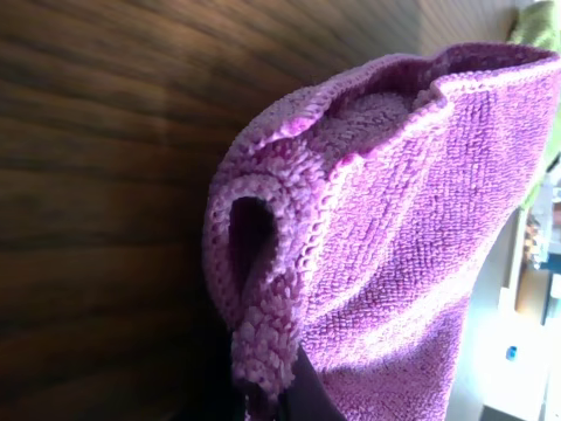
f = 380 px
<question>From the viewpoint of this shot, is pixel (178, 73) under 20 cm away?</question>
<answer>yes</answer>
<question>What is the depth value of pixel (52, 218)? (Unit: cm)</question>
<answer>5.6 cm</answer>
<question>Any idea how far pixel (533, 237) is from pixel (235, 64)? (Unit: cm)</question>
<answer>125.4 cm</answer>
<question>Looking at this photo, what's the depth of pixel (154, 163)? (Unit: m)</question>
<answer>0.070 m</answer>
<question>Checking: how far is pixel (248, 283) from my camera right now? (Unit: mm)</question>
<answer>74 mm</answer>
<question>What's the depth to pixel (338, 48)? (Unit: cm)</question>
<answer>12.2 cm</answer>
